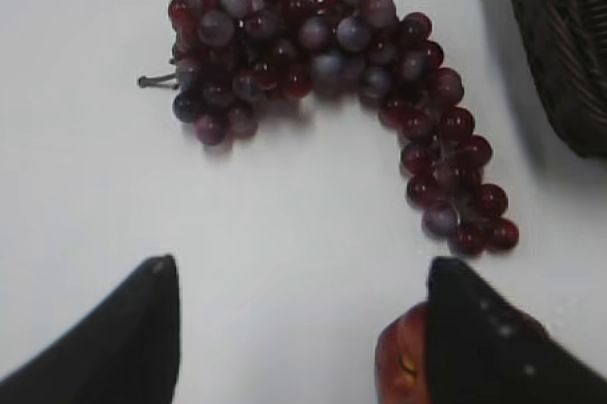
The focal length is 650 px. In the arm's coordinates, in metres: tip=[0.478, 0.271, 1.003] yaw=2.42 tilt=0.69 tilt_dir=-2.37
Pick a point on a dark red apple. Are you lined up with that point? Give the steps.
Dark red apple: pixel (404, 380)
Spot straight below the gripper: (266, 337)
Gap right in the image ≈ 0.063 m
Gap up in the image ≈ -0.019 m
Image right, in the arm's axes = (cos(yaw), sin(yaw)) = (cos(2.42), sin(2.42)) = (-0.751, 0.661)
Image up, in the arm's axes = (-sin(yaw), cos(yaw)) = (-0.661, -0.751)
Move = gap right * image right + gap up * image up = 0.063 * (-0.751, 0.661) + (-0.019) * (-0.661, -0.751) = (-0.035, 0.056) m
Goal = tip + move = (0.478, 0.271) + (-0.035, 0.056) = (0.443, 0.327) m
Distance to move = sqrt((-0.035)^2 + 0.056^2) = 0.066 m
Lined up (within 0.02 m)? 0.066 >= 0.02, so no
